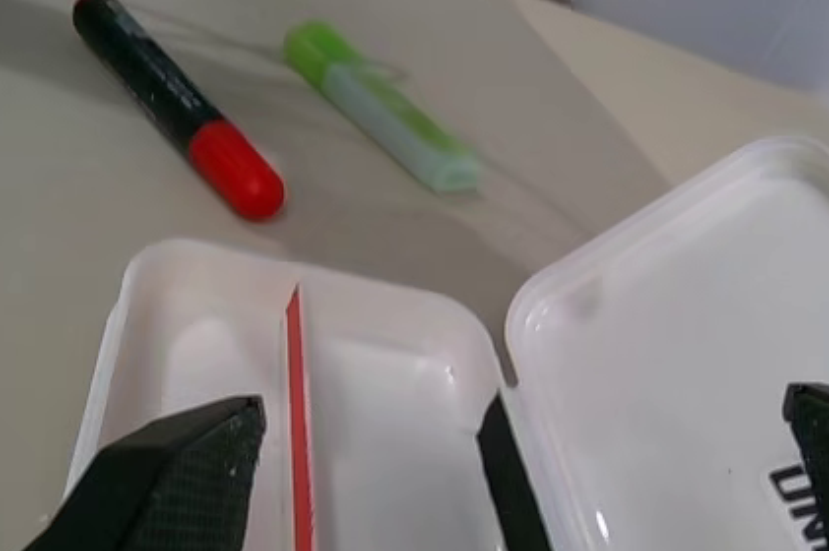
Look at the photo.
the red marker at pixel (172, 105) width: 1.8 centimetres
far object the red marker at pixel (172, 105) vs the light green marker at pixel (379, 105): the light green marker
